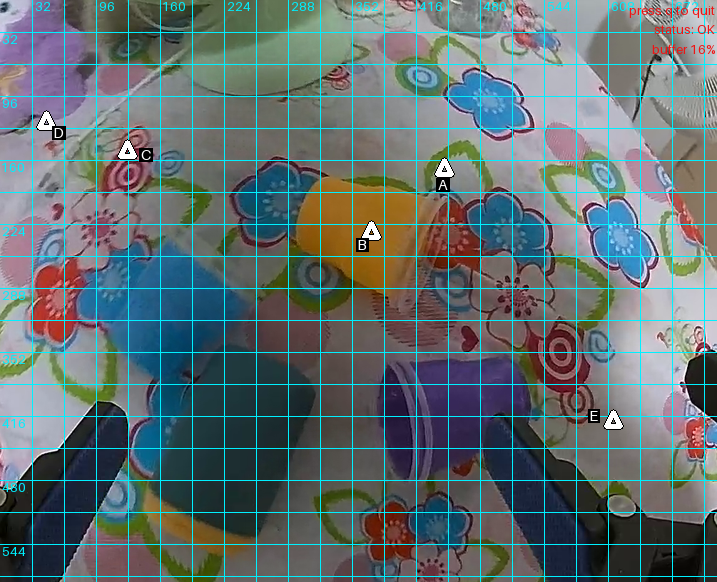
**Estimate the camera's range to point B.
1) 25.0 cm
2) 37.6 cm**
1

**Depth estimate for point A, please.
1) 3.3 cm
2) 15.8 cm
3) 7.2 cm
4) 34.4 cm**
4

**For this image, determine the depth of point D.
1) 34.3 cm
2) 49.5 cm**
1

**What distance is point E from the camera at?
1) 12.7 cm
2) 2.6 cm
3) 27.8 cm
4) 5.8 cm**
3

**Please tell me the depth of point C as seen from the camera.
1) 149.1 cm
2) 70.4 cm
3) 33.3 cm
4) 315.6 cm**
3

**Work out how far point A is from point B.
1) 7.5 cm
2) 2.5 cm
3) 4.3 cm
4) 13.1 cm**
4

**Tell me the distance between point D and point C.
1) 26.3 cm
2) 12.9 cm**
2

